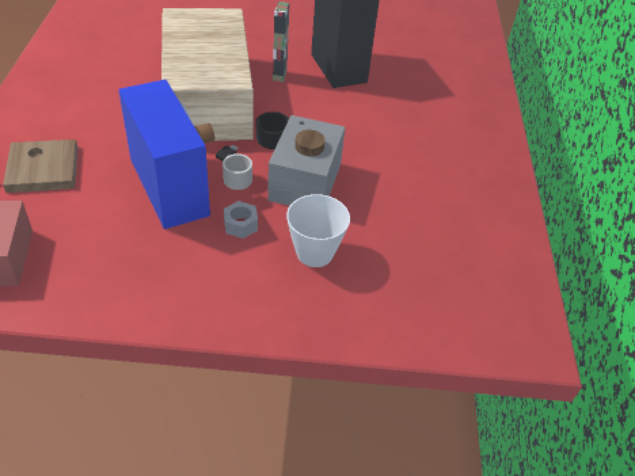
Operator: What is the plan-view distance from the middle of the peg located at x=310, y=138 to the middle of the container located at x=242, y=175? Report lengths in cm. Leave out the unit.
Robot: 7.4
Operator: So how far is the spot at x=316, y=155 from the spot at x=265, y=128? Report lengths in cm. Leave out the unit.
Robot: 12.6
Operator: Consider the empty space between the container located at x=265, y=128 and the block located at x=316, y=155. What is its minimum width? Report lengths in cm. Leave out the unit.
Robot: 1.0
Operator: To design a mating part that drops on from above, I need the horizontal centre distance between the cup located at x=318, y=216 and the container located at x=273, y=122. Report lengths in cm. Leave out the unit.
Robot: 18.1
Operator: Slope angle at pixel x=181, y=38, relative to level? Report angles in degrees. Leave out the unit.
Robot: 0
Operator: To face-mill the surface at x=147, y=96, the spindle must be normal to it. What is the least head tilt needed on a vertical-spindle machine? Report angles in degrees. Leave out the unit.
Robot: 0
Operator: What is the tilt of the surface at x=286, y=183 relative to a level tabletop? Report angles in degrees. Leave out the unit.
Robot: 90
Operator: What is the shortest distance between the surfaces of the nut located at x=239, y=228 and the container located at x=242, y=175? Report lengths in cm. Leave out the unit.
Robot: 3.4
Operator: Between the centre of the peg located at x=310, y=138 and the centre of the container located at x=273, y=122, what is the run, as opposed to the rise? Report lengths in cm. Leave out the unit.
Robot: 8.5
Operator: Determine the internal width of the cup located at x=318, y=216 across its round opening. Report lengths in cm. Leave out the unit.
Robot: 5.7
